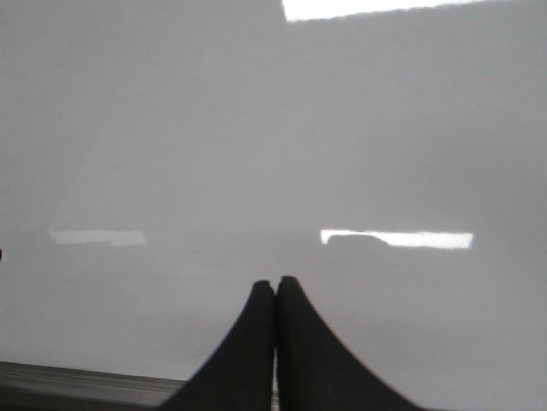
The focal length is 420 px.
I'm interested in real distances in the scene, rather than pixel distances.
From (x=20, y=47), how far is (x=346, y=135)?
10.80 inches

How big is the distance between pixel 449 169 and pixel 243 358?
226mm

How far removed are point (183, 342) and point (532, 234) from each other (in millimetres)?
237

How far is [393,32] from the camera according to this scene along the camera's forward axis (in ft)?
0.910

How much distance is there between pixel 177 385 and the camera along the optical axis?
29.4 centimetres

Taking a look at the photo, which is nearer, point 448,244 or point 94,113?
point 448,244

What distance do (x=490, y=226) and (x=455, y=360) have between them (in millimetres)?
84

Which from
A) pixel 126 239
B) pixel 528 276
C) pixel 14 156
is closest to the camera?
pixel 528 276

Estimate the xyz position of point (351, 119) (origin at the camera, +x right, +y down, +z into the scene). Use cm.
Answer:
(5.0, -5.1, 27.9)

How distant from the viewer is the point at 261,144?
29.1cm

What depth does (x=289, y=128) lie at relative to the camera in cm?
28.8

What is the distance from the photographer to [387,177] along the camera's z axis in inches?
10.73

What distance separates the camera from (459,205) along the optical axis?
10.33 inches

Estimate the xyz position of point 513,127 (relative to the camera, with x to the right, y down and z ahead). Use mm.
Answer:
(144, -42, 258)

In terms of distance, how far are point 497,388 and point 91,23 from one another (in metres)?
0.377

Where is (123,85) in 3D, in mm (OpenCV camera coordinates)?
(-116, -84, 317)

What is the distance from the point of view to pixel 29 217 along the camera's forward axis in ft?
1.074

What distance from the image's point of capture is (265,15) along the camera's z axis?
0.297 meters

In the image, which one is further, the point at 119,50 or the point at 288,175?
the point at 119,50

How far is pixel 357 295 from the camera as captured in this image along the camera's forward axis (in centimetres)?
27.2

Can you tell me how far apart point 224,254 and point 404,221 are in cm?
12.4

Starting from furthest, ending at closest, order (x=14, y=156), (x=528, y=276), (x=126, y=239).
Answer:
(x=14, y=156), (x=126, y=239), (x=528, y=276)
